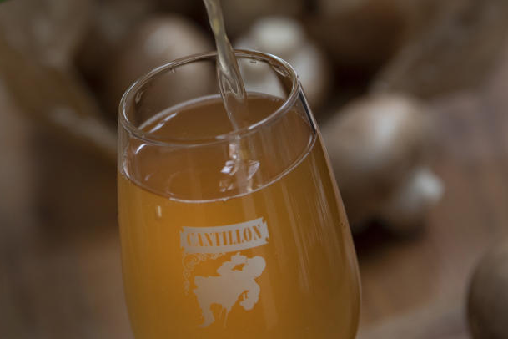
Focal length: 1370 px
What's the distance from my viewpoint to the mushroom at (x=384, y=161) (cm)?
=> About 49.9 centimetres
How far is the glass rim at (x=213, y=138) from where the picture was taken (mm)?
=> About 351 millimetres
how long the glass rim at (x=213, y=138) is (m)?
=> About 0.050 metres
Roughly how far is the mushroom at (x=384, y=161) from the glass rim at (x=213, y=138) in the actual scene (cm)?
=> About 16.3 centimetres
